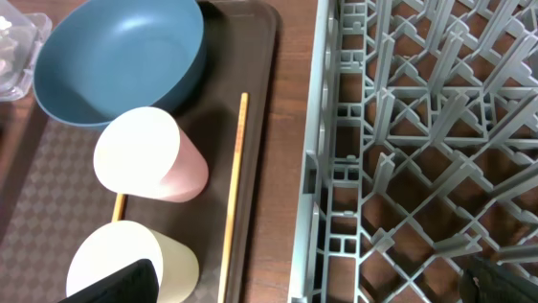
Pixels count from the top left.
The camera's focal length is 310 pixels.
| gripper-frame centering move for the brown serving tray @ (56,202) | Left by 28.2 cm / down by 10.6 cm |
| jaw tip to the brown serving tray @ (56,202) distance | 37.8 cm |
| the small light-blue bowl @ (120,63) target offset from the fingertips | Left by 23.8 cm / up by 3.2 cm / forward by 34.3 cm |
